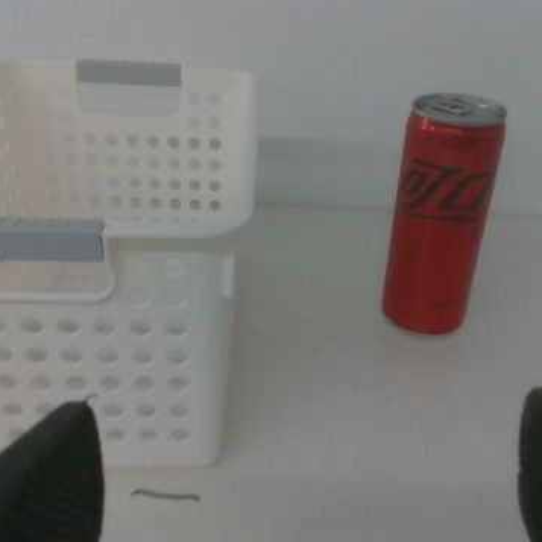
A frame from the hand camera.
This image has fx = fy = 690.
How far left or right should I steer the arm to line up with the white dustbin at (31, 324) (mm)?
113 mm left
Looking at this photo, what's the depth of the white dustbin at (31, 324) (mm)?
292 mm
